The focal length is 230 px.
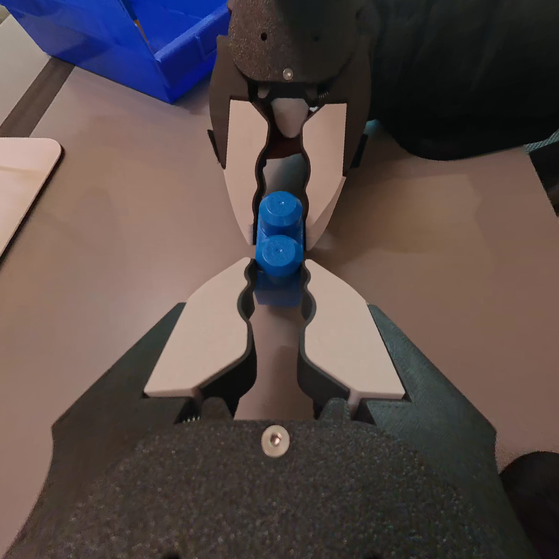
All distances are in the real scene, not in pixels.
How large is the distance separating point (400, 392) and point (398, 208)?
0.672ft

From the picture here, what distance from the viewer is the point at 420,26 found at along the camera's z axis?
7.25 inches

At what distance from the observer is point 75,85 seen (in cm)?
32.3

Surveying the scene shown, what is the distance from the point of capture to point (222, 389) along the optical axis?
0.067 m

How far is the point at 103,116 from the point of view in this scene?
29.4cm

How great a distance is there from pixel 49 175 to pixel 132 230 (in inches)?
5.30

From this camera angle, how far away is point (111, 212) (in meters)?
0.235

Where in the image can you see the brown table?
(120,242)

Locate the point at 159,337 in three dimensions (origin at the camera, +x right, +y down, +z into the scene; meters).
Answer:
(-0.039, 0.019, 0.077)

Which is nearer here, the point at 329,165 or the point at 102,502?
the point at 102,502

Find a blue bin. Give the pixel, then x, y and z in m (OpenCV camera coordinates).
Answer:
(120, 45), at (-0.173, -0.255, 0.256)

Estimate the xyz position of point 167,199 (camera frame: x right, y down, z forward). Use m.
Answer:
(-0.114, -0.081, 0.238)

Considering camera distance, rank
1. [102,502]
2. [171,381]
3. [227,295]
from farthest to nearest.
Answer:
[227,295], [171,381], [102,502]

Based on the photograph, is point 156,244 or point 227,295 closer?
point 227,295

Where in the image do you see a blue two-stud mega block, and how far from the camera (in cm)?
(279, 239), 13.1 cm

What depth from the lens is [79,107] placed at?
303 millimetres

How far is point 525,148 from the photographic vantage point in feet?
0.817

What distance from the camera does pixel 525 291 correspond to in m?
0.187

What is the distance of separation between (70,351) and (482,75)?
41.1 cm

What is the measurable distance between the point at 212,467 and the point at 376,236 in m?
0.209
